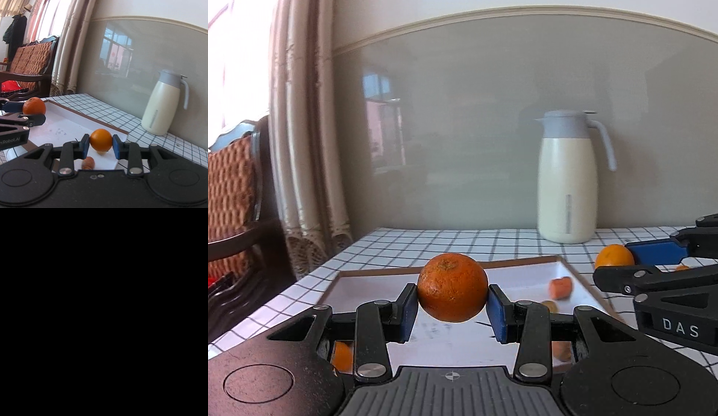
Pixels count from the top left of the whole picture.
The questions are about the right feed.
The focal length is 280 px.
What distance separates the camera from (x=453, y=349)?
27.3 cm

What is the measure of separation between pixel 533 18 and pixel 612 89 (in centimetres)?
26.6

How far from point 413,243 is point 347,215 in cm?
25.9

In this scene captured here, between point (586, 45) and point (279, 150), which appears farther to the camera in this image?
point (279, 150)

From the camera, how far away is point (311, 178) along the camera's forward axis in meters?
0.661

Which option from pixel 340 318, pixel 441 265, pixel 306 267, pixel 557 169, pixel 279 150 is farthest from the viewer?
pixel 306 267

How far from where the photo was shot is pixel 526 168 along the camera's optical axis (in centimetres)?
65.8

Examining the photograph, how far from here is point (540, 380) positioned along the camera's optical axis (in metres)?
0.056

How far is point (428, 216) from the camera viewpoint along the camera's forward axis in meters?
0.738

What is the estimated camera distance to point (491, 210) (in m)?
0.698

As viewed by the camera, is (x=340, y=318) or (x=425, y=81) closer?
(x=340, y=318)

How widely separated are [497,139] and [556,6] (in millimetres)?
407

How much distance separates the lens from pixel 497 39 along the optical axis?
1.971ft

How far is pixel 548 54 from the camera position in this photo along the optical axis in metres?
0.583

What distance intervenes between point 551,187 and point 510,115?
0.214 meters

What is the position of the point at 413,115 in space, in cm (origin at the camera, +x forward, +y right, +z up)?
(68.9, -12.7, 24.2)

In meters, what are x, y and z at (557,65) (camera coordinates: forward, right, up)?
(0.585, 0.233, 0.350)
